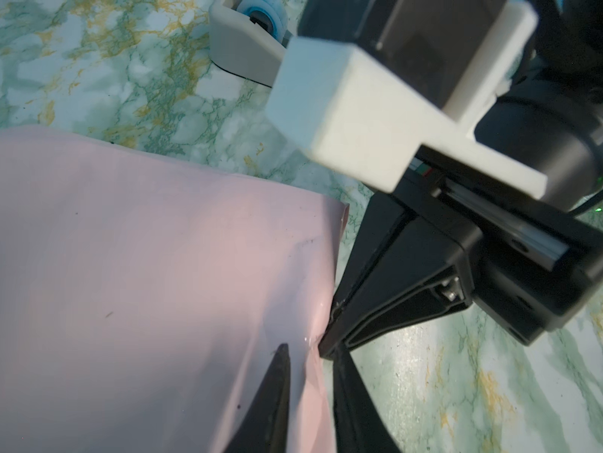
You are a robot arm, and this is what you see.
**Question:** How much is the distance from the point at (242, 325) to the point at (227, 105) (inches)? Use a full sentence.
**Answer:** Taking depth into account, the point at (242, 325) and the point at (227, 105) are 8.2 in apart.

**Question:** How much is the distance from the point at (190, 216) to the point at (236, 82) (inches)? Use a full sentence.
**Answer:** Taking depth into account, the point at (190, 216) and the point at (236, 82) are 7.5 in apart.

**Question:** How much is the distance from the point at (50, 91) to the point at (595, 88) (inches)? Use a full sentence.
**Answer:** Taking depth into account, the point at (50, 91) and the point at (595, 88) are 14.2 in apart.

